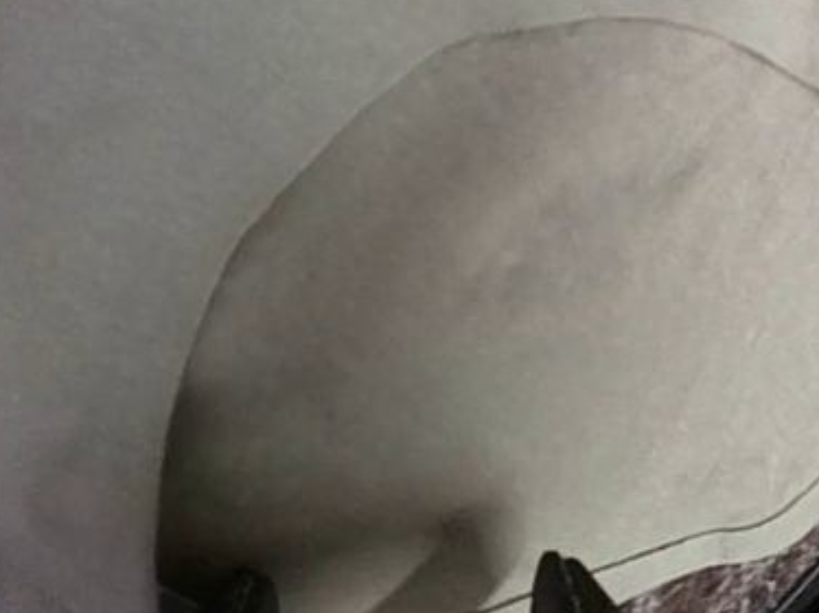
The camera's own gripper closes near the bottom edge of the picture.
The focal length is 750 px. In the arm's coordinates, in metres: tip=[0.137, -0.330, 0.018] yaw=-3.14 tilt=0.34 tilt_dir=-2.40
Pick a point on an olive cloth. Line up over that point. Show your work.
Olive cloth: pixel (375, 141)
Going straight down, the gripper lands at: (394, 570)
Gap right in the picture ≈ -0.001 m
Gap up in the picture ≈ 0.061 m
Picture right, in the arm's axes = (cos(yaw), sin(yaw)) = (cos(-3.14), sin(-3.14)) = (-1.000, -0.002)
Picture up, in the arm's axes = (-sin(yaw), cos(yaw)) = (0.002, -1.000)
Move = gap right × picture right + gap up × picture up = -0.001 × (-1.000, -0.002) + 0.061 × (0.002, -1.000) = (0.001, -0.061) m
Goal = tip + move = (0.137, -0.330) + (0.001, -0.061) = (0.138, -0.391) m
Distance to move = √(0.001² + (-0.061)²) = 0.061 m
Already lined up (within 0.02 m)? 0.061 ≥ 0.02, so no
